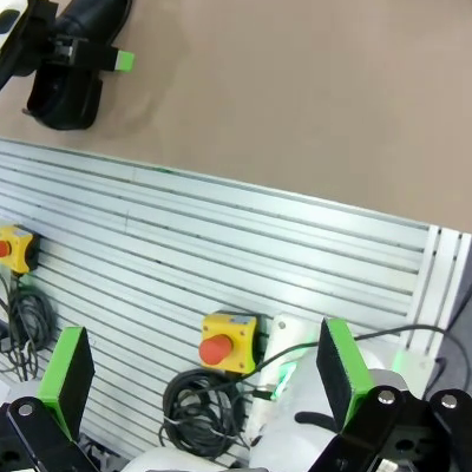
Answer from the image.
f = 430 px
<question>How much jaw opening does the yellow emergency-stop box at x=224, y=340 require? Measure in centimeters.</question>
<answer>About 7.3 centimeters.</answer>
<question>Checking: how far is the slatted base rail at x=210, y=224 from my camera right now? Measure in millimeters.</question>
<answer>Roughly 659 millimeters.</answer>
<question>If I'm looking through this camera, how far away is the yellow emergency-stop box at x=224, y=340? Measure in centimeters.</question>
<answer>Depth: 57.4 centimeters.</answer>
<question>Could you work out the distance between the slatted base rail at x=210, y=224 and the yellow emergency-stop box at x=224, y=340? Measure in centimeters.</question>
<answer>My estimate is 18.0 centimeters.</answer>
